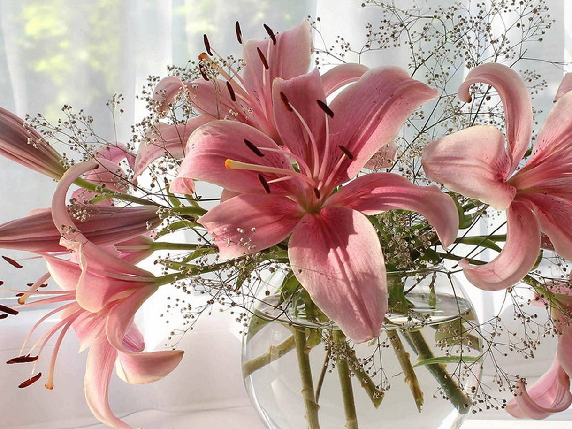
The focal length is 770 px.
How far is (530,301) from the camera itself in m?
0.82

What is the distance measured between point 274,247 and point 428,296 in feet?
0.67

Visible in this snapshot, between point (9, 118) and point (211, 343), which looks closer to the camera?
point (9, 118)

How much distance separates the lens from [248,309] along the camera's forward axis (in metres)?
0.78

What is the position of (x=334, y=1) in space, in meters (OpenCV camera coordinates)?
(0.08, -0.34, 1.22)

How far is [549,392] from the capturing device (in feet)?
2.69

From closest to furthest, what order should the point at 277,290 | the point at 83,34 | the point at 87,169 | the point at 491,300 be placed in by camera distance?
the point at 87,169 → the point at 277,290 → the point at 83,34 → the point at 491,300

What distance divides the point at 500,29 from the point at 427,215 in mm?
812

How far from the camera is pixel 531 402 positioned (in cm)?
82

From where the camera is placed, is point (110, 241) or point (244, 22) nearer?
point (110, 241)

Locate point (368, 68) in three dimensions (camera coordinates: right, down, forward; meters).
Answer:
(0.07, -0.13, 0.69)

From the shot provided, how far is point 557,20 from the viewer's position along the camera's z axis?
133cm

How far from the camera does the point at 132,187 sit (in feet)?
2.48

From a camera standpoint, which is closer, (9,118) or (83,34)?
(9,118)

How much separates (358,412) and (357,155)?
0.32 metres

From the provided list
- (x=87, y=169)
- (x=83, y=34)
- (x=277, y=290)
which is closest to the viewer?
(x=87, y=169)

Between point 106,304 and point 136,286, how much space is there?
0.10 feet

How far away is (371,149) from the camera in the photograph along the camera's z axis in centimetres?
61

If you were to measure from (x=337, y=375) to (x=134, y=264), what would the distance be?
24 centimetres

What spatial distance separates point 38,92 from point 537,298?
0.71 m

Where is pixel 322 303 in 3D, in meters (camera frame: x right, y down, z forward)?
(0.03, 0.07, 0.56)

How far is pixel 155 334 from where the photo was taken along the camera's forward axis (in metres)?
1.16

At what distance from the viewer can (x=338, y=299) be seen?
0.56 meters
